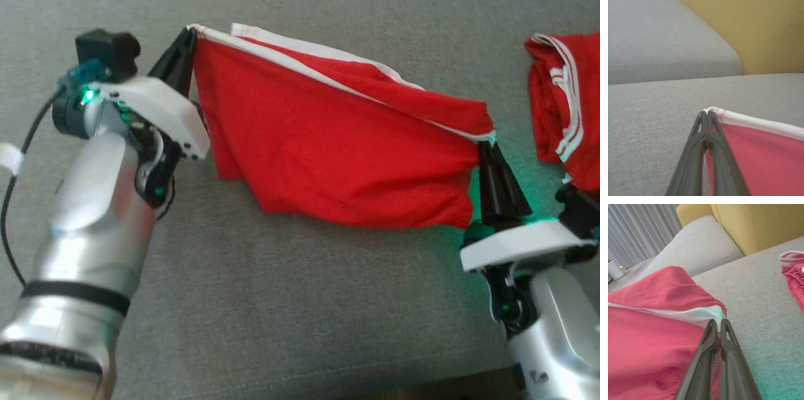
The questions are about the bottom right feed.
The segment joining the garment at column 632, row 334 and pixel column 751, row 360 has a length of 0.137 m.
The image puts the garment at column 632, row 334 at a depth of 0.162 m.
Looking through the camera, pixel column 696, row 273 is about 0.531 m away.
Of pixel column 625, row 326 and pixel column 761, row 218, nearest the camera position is pixel column 625, row 326.
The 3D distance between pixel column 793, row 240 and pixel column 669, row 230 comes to 3.663 m.
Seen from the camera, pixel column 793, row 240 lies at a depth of 0.311 m.
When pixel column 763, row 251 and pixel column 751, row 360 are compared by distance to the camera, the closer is pixel column 751, row 360.
